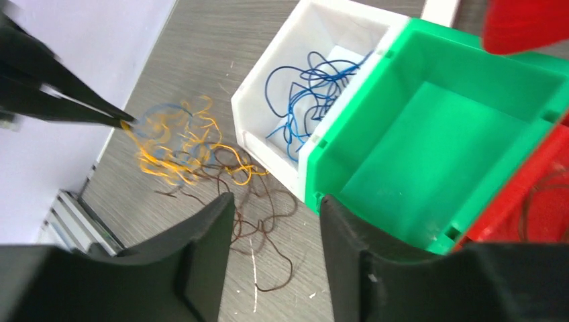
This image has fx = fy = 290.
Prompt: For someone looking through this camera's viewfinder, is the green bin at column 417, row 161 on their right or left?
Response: right

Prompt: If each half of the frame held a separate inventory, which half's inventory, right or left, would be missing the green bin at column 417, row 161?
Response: left

